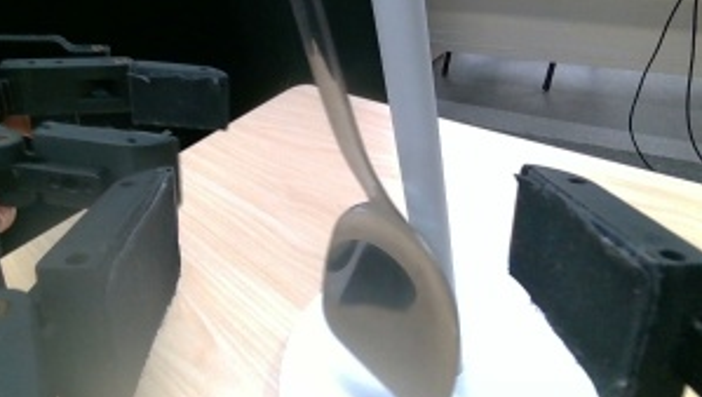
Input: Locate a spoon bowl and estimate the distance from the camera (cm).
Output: x=388, y=320, 23.9 cm
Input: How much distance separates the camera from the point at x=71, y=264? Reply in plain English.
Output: Depth: 6.3 cm.
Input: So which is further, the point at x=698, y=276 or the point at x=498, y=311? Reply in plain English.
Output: Looks like the point at x=498, y=311.
